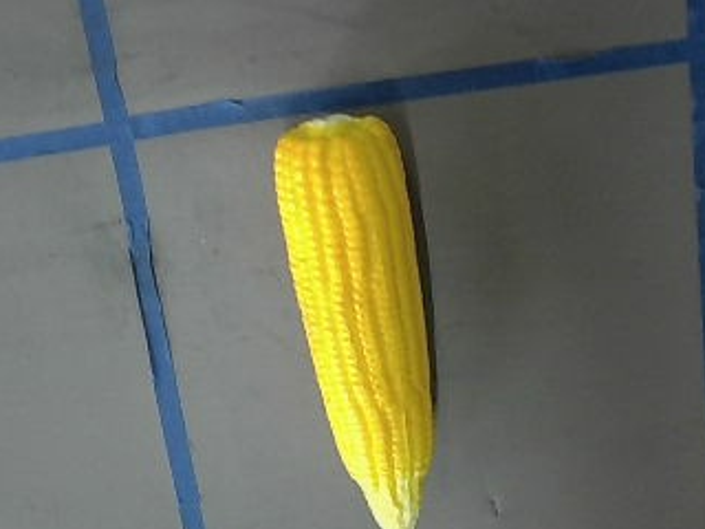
Please report the distance between the lens and the point at x=375, y=519. Report lengths in cm. No need to be exact. Answer in a sentence.
Answer:
I'd estimate 47 cm.
distance the point at x=375, y=519 and the point at x=245, y=521
Report lengths in cm. No need to be exact. Tell me briefly.
Answer:
approx 6 cm
distance from camera to the point at x=459, y=65 (cm)? No need to be exact. Tell me briefly.
Answer:
Somewhere near 41 cm.
How far into the scene is the point at x=426, y=87, counting from the camera (cm)? No need to be exact. Tell me briefly.
Answer:
42 cm from the camera.
the depth at the point at x=166, y=455 (cm)? No need to be exact. Tell me briefly.
Answer:
Around 46 cm.
Estimate the camera's range to the point at x=485, y=234. Report lengths in cm. No need to be exact. Tell me briefly.
Answer:
43 cm or so.
How far does the camera sit from the point at x=155, y=186 (cm)? No need to be exact. Tell me briefly.
Answer:
About 43 cm from the camera.
camera to the point at x=245, y=521 distance pls
Report lengths in cm. No need to be exact. Answer in a sentence.
Answer:
I'd estimate 47 cm.
